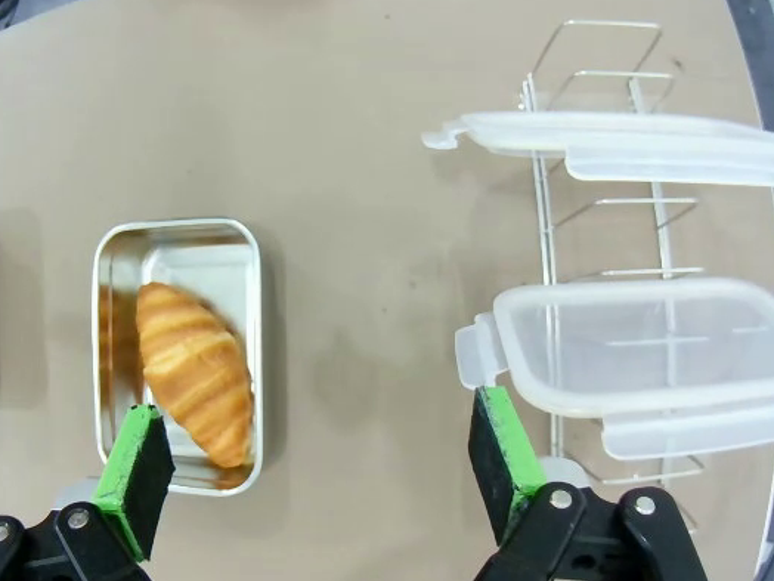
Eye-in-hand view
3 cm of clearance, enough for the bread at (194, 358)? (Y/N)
N
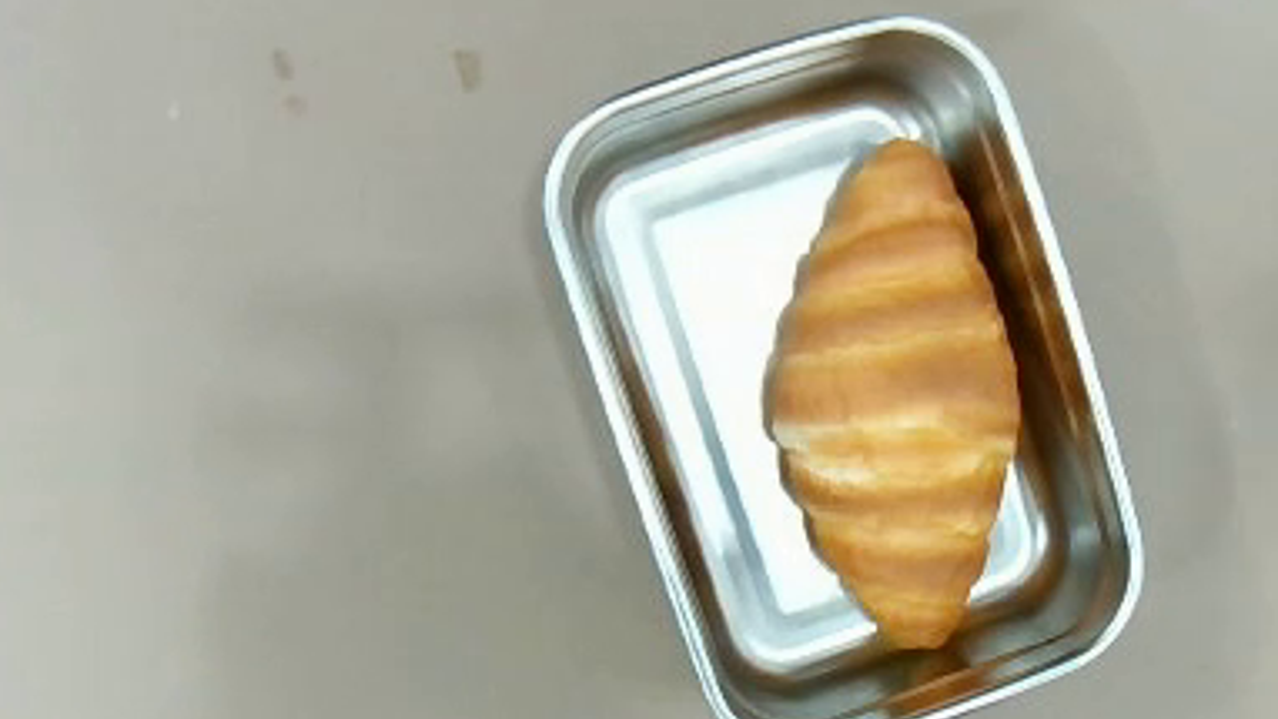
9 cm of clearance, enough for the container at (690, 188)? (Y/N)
N
